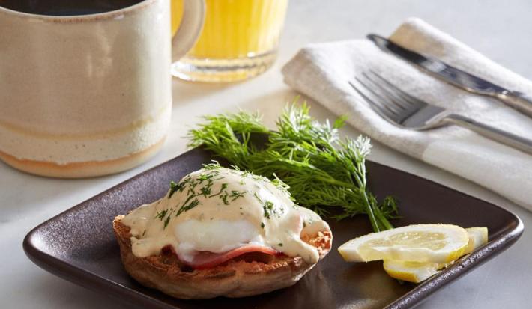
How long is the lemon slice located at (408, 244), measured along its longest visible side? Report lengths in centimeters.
5.6
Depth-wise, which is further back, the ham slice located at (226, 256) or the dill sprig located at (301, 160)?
dill sprig
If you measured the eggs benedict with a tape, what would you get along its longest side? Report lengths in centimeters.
8.8
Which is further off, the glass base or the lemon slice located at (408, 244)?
glass base
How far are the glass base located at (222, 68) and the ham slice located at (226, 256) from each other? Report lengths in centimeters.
23.0
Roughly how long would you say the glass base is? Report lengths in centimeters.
5.8
